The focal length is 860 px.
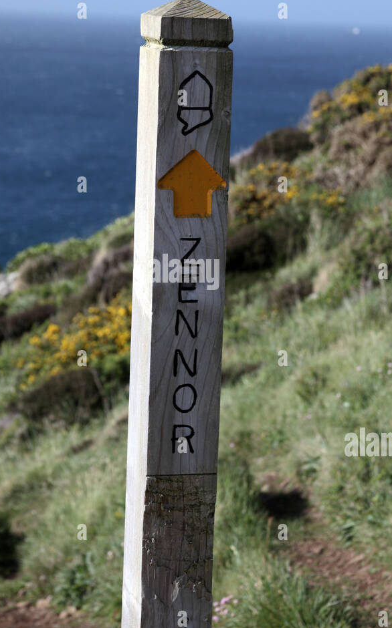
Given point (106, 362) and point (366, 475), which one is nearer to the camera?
point (366, 475)

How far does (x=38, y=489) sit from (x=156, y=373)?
17.6 ft

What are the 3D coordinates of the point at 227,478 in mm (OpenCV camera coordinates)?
(206, 1066, 5635)

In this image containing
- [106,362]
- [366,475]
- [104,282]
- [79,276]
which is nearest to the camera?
[366,475]

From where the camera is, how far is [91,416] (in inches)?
363

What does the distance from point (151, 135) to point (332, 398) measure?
414cm

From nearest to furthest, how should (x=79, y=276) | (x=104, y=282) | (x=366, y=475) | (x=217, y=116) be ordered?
1. (x=217, y=116)
2. (x=366, y=475)
3. (x=104, y=282)
4. (x=79, y=276)

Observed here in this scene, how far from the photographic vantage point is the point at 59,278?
55.8 ft

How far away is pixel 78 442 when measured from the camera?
27.0 ft

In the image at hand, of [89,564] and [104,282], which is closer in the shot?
[89,564]

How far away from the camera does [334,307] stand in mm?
8615

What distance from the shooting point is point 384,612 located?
4251 mm

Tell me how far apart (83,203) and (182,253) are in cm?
5988

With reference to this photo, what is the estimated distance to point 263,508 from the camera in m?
5.52

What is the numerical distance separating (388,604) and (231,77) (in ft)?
10.3

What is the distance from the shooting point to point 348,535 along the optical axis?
506 cm

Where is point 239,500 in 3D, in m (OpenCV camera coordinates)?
(0.27, 1.16, 5.39)

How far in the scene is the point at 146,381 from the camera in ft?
7.88

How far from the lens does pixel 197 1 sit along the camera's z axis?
7.78ft

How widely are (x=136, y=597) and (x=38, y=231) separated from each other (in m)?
51.2

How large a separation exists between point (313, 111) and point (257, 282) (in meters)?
6.56

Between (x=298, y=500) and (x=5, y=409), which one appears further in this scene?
(x=5, y=409)

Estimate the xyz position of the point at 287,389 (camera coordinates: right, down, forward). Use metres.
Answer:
(0.72, 0.59, 6.75)
